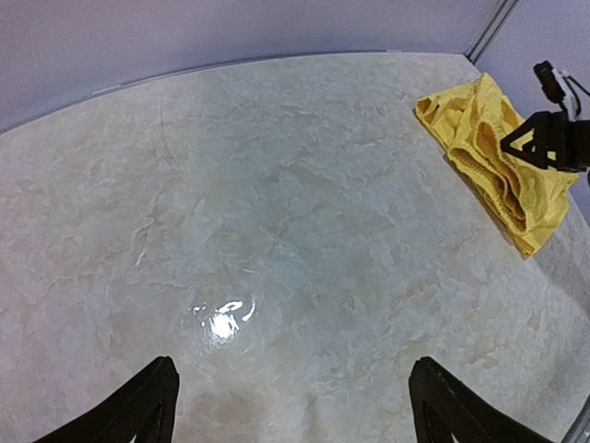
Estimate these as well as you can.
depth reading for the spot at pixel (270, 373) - 24.8 centimetres
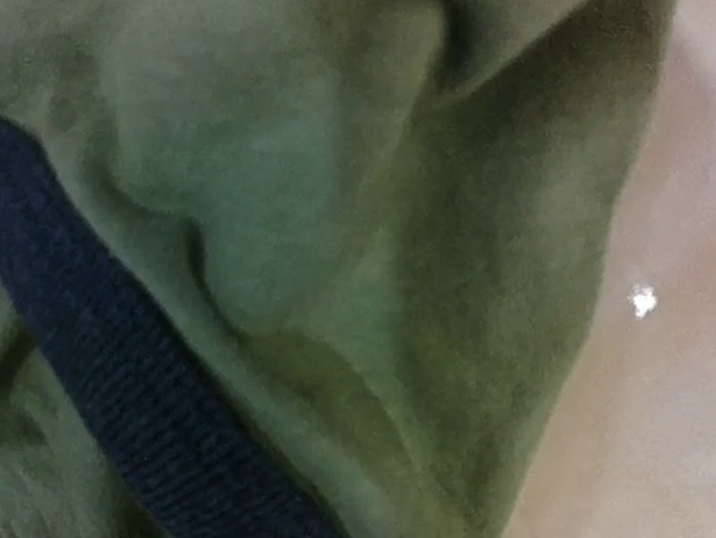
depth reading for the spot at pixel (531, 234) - 6.5 centimetres
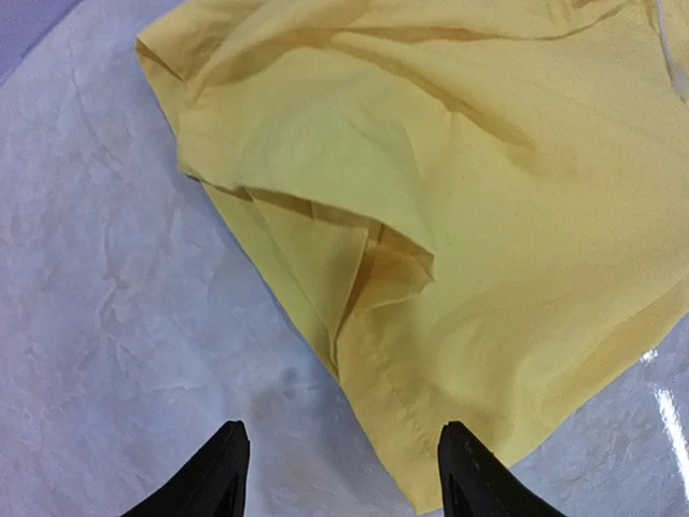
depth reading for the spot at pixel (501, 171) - 16.2 centimetres
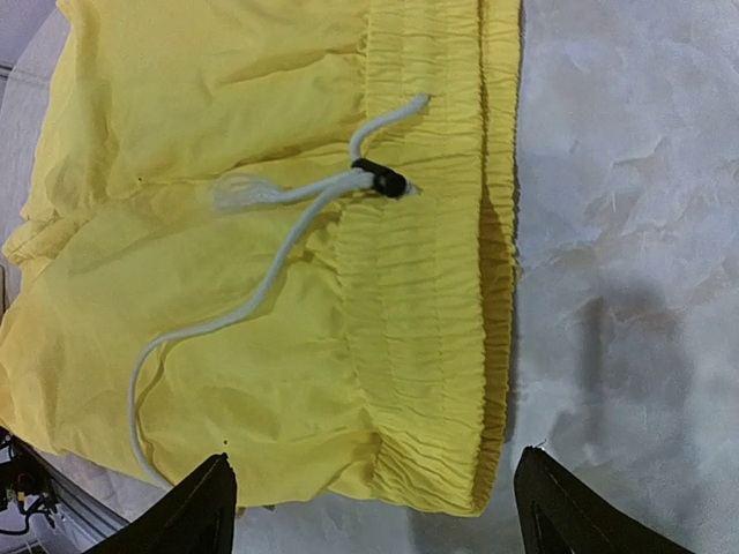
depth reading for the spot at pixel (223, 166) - 17.4 centimetres
